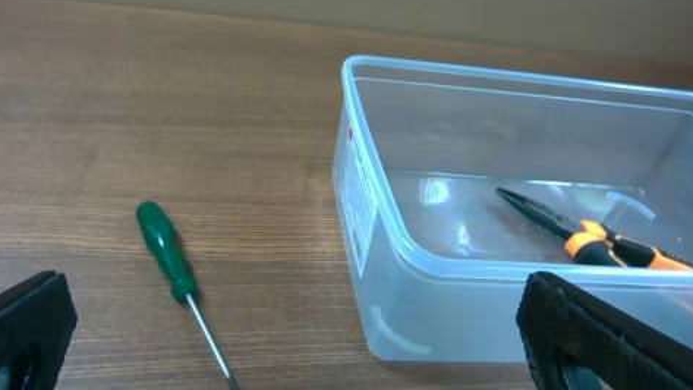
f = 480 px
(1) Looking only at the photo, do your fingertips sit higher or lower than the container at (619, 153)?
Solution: The fingertips are lower in the photo.
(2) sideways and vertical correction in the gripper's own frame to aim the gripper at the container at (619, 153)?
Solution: The sideways and vertical offset from the gripper's axis to the container at (619, 153) is 11 in to the right and 5 in down.
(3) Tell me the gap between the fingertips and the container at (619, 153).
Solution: Roughly 16 in.
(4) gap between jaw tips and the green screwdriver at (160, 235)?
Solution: Something like 8 in.
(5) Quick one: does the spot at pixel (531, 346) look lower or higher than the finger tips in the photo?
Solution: In the photo, the spot at pixel (531, 346) appears lower than the finger tips.
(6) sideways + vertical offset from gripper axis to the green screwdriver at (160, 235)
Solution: It's 3 in to the left and 4 in down in the gripper's frame.
